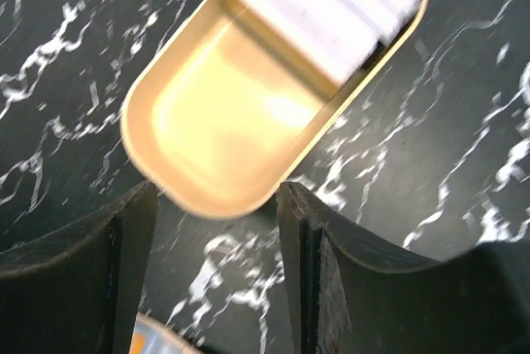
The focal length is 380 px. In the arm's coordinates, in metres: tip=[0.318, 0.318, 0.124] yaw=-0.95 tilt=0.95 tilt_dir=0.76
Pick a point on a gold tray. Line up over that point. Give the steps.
Gold tray: at (229, 107)
Going straight down, the gripper lands at: (250, 178)
Offset right in the picture ≈ -0.013 m
Offset up in the picture ≈ 0.047 m
Picture right, in the arm's axes = (cos(yaw), sin(yaw)) = (cos(-0.95), sin(-0.95)) = (0.582, -0.813)
Picture up, in the arm's axes = (-sin(yaw), cos(yaw)) = (0.813, 0.582)
Move = offset right × picture right + offset up × picture up = -0.013 × (0.582, -0.813) + 0.047 × (0.813, 0.582) = (0.031, 0.038) m
New position = tip + move = (0.318, 0.318) + (0.031, 0.038) = (0.349, 0.356) m
Length of the move = √(0.031² + 0.038²) = 0.049 m
Lined up before the move (within 0.02 m)? 0.049 ≥ 0.02, so no
